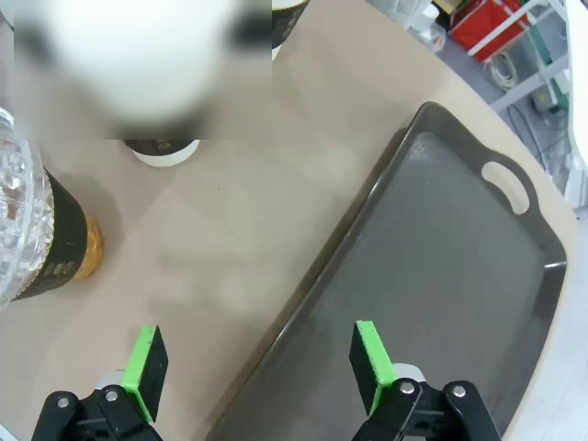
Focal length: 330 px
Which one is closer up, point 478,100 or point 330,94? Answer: Between point 478,100 and point 330,94, the lens is nearest to point 330,94.
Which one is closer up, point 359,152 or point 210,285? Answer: Between point 359,152 and point 210,285, the lens is nearest to point 210,285.
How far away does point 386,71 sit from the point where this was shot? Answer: Looking through the camera, point 386,71 is about 31.9 cm away.
